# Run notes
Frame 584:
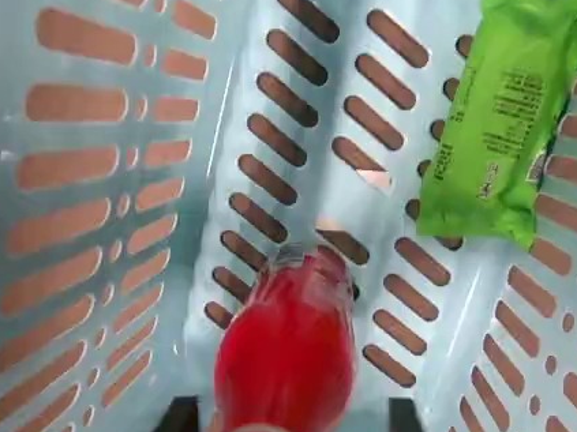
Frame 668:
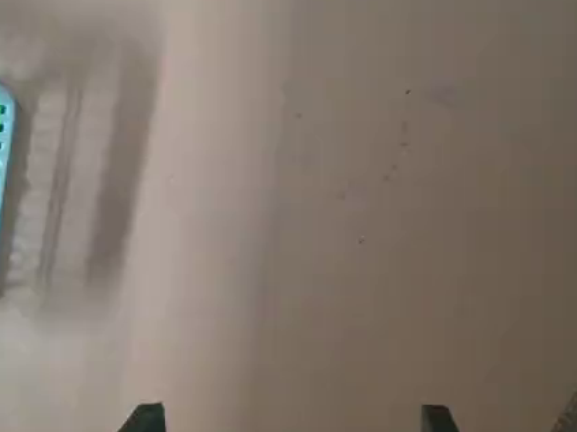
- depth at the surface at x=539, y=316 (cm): 59.6
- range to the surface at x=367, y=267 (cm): 59.6
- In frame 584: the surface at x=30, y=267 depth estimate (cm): 16.1
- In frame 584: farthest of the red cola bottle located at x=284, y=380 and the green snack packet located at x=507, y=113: green snack packet
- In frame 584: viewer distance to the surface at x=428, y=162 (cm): 27.8
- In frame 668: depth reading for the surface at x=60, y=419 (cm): 63.1
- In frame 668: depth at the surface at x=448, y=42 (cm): 56.3
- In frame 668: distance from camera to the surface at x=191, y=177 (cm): 59.0
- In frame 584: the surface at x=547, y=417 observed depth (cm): 19.8
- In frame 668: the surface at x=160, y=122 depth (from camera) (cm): 58.4
